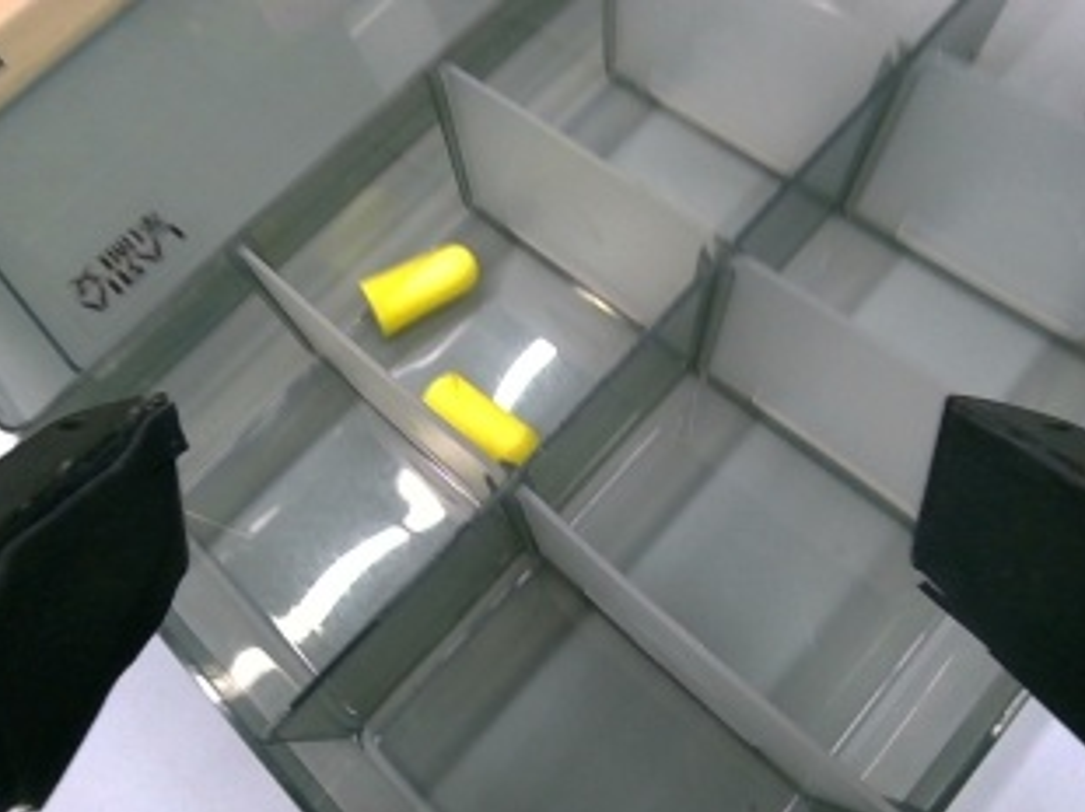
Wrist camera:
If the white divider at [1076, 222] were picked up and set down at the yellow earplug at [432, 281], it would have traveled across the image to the left.
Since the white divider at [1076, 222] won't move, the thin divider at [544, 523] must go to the right in the image to meet it.
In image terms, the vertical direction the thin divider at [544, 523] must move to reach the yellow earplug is up.
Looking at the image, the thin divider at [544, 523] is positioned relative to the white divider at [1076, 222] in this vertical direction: down.
